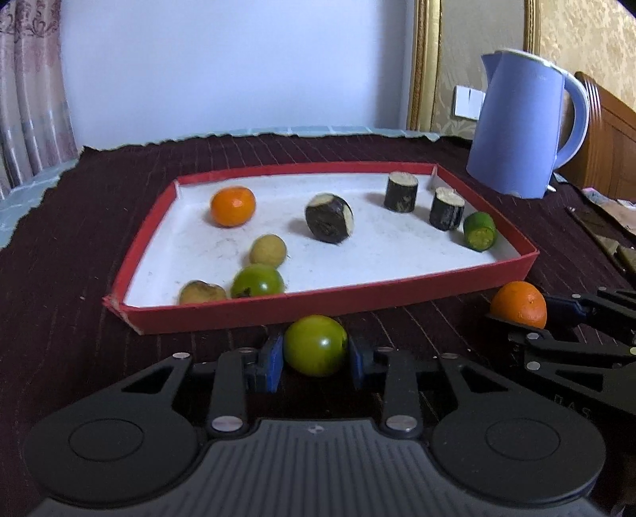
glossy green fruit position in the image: (257,280)
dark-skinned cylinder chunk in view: yes
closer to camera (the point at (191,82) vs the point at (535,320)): the point at (535,320)
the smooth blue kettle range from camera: 32.2cm
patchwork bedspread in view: no
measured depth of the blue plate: no blue plate visible
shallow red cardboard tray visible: yes
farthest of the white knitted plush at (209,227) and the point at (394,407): no white knitted plush visible
